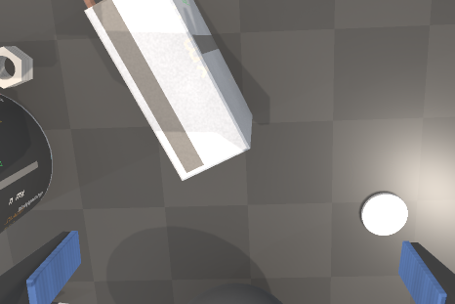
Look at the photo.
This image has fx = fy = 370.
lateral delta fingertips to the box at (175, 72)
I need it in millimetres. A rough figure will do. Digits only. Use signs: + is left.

20

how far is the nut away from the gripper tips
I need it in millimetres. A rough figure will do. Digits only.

136

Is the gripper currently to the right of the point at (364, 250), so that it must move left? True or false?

false

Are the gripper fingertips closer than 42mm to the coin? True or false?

false

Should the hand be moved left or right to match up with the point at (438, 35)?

right

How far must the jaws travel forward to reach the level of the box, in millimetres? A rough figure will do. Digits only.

12

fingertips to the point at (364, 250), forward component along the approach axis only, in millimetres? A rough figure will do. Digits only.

65

